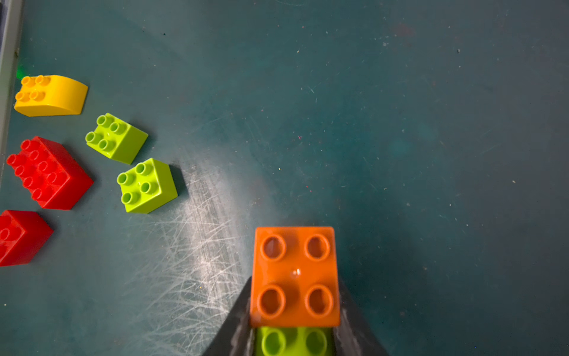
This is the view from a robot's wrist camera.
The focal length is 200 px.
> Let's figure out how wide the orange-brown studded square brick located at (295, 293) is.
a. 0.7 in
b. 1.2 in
b
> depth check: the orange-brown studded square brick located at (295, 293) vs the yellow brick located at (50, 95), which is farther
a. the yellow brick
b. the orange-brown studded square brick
a
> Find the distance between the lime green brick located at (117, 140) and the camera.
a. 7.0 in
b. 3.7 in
a
